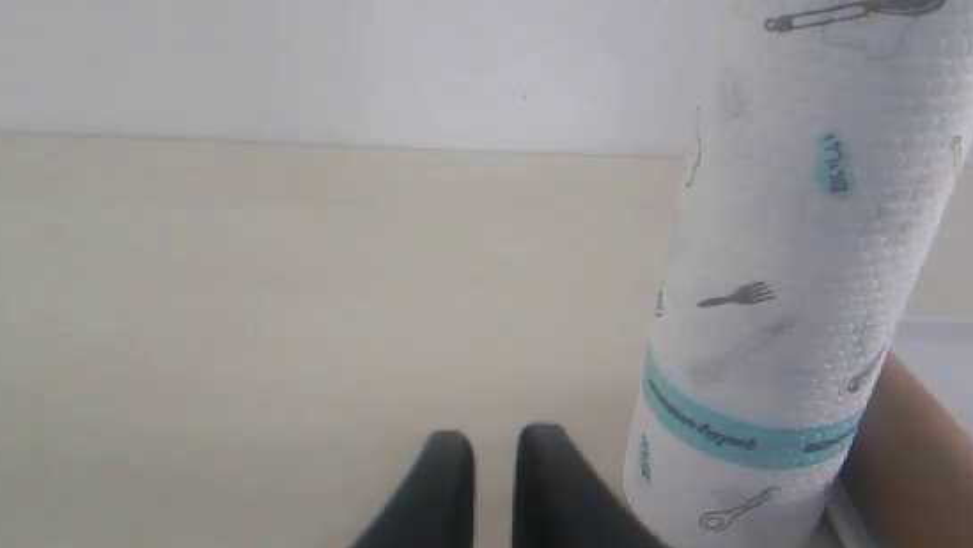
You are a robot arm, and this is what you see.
[request] Spin the picture half a turn in its own plane. Which side of the paper towel roll is the brown cardboard tube on then, left or right?
[reply] left
[request] Tapping the brown cardboard tube on its right side as the camera sees it: will that move the brown cardboard tube away from the paper towel roll?
[reply] no
[request] With y measured upward from the image's bottom edge, is the y of the paper towel roll greater than the y of the brown cardboard tube?
[reply] yes
[request] Plotting raw top-origin pixel (x, y) centers on a standard y-up chart, which point sits nearer the chart's bottom, the paper towel roll or the brown cardboard tube?
[reply] the paper towel roll
